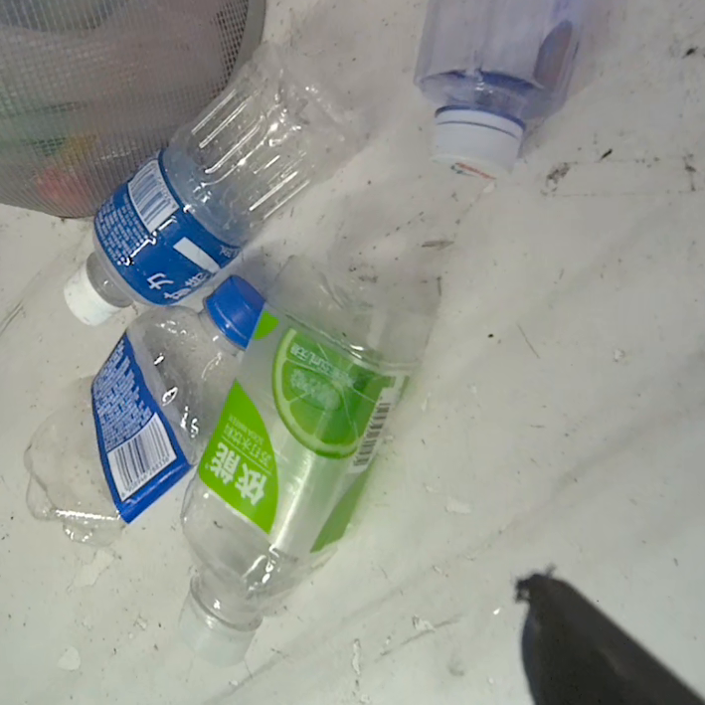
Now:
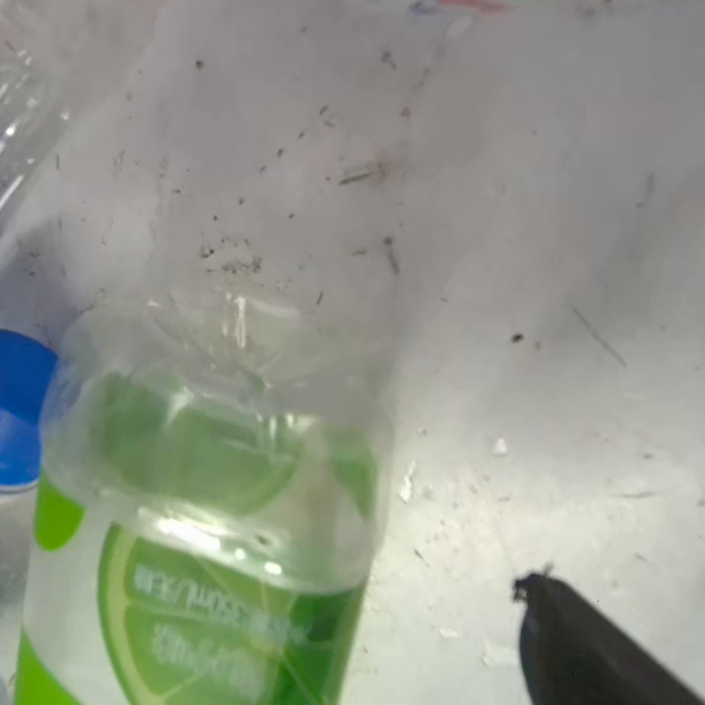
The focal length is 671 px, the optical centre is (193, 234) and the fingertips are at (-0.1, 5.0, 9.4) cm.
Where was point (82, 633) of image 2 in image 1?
[262, 373]
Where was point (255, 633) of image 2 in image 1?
[332, 378]
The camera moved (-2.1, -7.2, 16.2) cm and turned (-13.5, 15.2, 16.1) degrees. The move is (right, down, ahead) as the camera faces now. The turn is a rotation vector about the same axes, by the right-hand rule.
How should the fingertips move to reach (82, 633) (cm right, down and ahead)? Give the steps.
In image 1: (262, 373)
Lens distortion: small
With the camera's turn undone = (262, 373) rotated by (13.5, -15.2, -16.1) degrees = (98, 215)
Parallax in y = 215 - 633 = -418 px
Pixels from centre = 215 - 234 = -19 px
Depth = (focal length * move down - pixels from centre * move ahead) / parallax = (671 * (-7.2) - (-19) * 16.2) / (-418) = (-4831.2 - (-307.8)) / (-418) = -4523.4 / (-418) = 10.8 cm
Right of the camera ≈ -1.8 cm
Down from the camera ≈ 6.0 cm
Offset = (right, down, depth) - fingertips = (-1.8, 6.0, 10.8) - (-0.1, 5.0, 9.4) = (-1.7, 1.0, 1.4) cm
If I closed now, would that point be between the fingertips? maybe
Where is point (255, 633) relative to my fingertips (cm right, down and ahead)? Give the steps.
In image 1: (332, 378)
Lens distortion: small
With the camera's turn undone = (332, 378) rotated by (13.5, -15.2, -16.1) degrees = (164, 200)
Parallax in y = 200 - 633 = -433 px
Pixels from centre = 200 - 234 = -34 px
Depth = (focal length * move down - pixels from centre * move ahead) / parallax = (671 * (-7.2) - (-34) * 16.2) / (-433) = (-4831.2 - (-550.8)) / (-433) = -4280.4 / (-433) = 9.9 cm
Right of the camera ≈ 0.9 cm
Down from the camera ≈ 5.5 cm
Offset = (right, down, depth) - fingertips = (0.9, 5.5, 9.9) - (-0.1, 5.0, 9.4) = (1.0, 0.5, 0.5) cm
If I closed now, would that point be between the fingertips? yes
